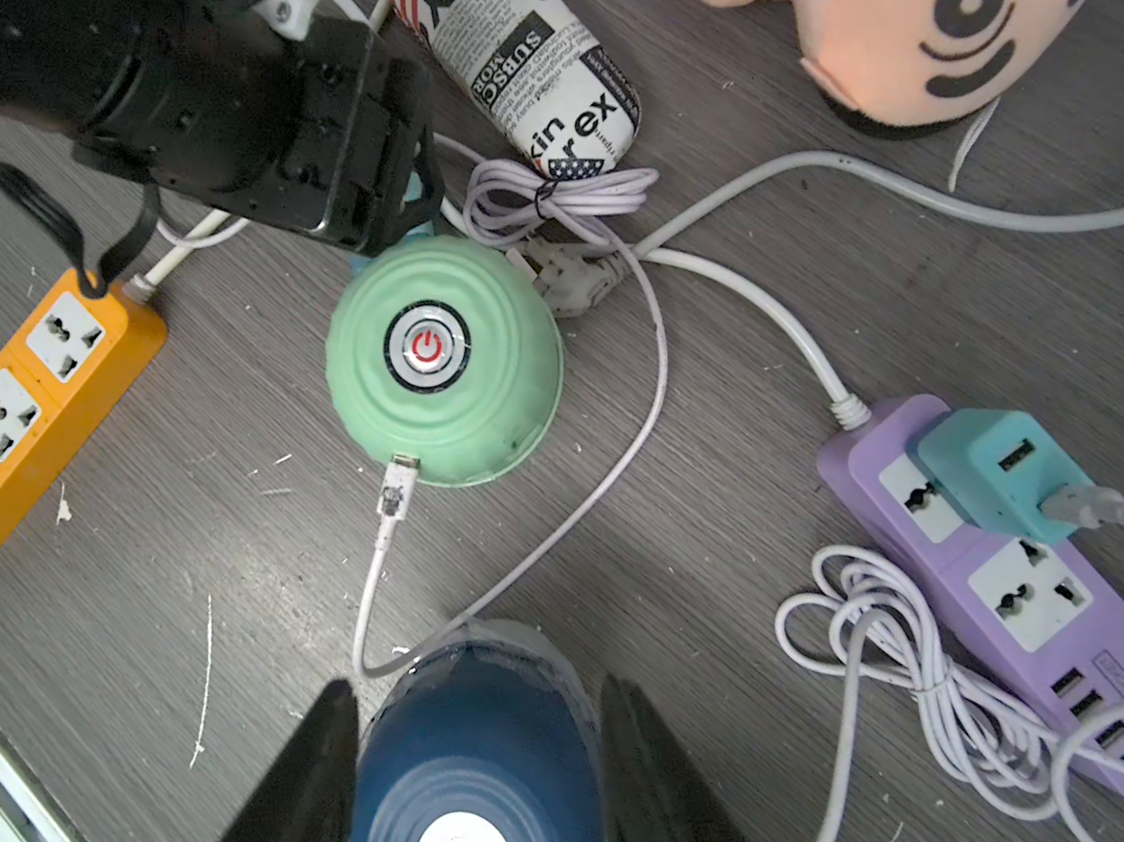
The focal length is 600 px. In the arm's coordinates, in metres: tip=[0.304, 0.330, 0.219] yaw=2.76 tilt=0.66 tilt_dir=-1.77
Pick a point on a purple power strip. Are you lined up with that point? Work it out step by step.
Purple power strip: at (1028, 604)
Where the gripper would land if it went straight down: (551, 561)
Offset right in the image ~ 0.190 m
Offset up in the image ~ -0.009 m
Image right, in the arm's axes = (cos(yaw), sin(yaw)) = (cos(2.76), sin(2.76)) = (-0.928, 0.372)
Image up, in the arm's axes = (-sin(yaw), cos(yaw)) = (-0.372, -0.928)
Move = offset right * image right + offset up * image up = 0.190 * (-0.928, 0.372) + (-0.009) * (-0.372, -0.928) = (-0.173, 0.079) m
Target = tip + move = (0.304, 0.330) + (-0.173, 0.079) = (0.131, 0.409) m
Length of the move = sqrt((-0.173)**2 + 0.079**2) = 0.190 m
Lined up (within 0.02 m)? 0.190 >= 0.02, so no
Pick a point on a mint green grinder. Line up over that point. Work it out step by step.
Mint green grinder: at (445, 342)
Where the gripper would land if it went straight down: (551, 561)
Offset right in the image ~ -0.027 m
Offset up in the image ~ 0.075 m
Image right, in the arm's axes = (cos(yaw), sin(yaw)) = (cos(2.76), sin(2.76)) = (-0.928, 0.372)
Image up, in the arm's axes = (-sin(yaw), cos(yaw)) = (-0.372, -0.928)
Move = offset right * image right + offset up * image up = -0.027 * (-0.928, 0.372) + 0.075 * (-0.372, -0.928) = (-0.003, -0.080) m
Target = tip + move = (0.304, 0.330) + (-0.003, -0.080) = (0.301, 0.250) m
Length of the move = sqrt((-0.003)**2 + (-0.080)**2) = 0.080 m
Lined up to begin with (within 0.02 m)? 0.080 >= 0.02, so no
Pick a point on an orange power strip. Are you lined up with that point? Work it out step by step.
Orange power strip: at (66, 368)
Where the gripper would land if it went straight down: (551, 561)
Offset right in the image ~ -0.242 m
Offset up in the image ~ 0.088 m
Image right, in the arm's axes = (cos(yaw), sin(yaw)) = (cos(2.76), sin(2.76)) = (-0.928, 0.372)
Image up, in the arm's axes = (-sin(yaw), cos(yaw)) = (-0.372, -0.928)
Move = offset right * image right + offset up * image up = -0.242 * (-0.928, 0.372) + 0.088 * (-0.372, -0.928) = (0.192, -0.172) m
Target = tip + move = (0.304, 0.330) + (0.192, -0.172) = (0.496, 0.158) m
Length of the move = sqrt(0.192**2 + (-0.172)**2) = 0.258 m
Lined up (within 0.02 m)? 0.258 >= 0.02, so no
